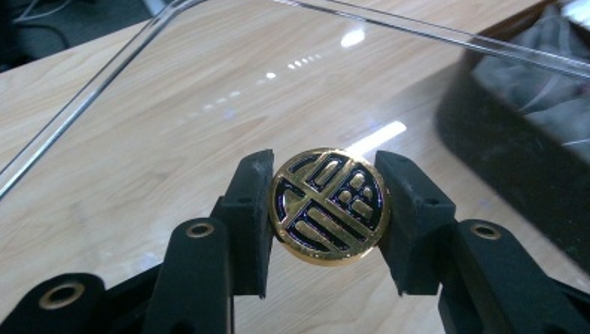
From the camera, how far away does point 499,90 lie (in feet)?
0.662

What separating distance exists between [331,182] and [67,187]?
0.749 feet

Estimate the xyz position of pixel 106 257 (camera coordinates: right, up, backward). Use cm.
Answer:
(-12.2, -5.9, -20.7)

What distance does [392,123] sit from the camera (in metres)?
0.261

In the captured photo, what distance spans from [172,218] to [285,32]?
216 mm

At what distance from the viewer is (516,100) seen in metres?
0.200

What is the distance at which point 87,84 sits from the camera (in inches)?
11.55

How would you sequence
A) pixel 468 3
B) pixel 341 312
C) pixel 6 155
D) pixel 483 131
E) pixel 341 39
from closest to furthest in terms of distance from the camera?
1. pixel 341 312
2. pixel 483 131
3. pixel 6 155
4. pixel 341 39
5. pixel 468 3

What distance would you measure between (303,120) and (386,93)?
78mm

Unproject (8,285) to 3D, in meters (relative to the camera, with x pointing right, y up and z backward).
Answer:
(-0.179, -0.074, -0.198)

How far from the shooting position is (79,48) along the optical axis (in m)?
0.322

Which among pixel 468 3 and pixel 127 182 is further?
pixel 468 3

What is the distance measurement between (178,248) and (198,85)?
24.9cm

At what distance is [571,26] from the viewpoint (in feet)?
0.782

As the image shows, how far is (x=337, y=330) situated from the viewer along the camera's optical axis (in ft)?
0.596

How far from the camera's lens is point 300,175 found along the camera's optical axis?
3.74 inches

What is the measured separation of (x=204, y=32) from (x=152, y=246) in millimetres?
226

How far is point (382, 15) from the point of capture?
1.111 feet

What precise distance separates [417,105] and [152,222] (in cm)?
22.6

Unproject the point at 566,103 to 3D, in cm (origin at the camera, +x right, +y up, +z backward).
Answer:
(16.7, 3.9, -19.8)

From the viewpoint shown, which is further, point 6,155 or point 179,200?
point 6,155

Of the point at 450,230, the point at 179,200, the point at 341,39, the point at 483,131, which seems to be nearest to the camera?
the point at 450,230

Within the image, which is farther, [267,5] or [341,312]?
[267,5]
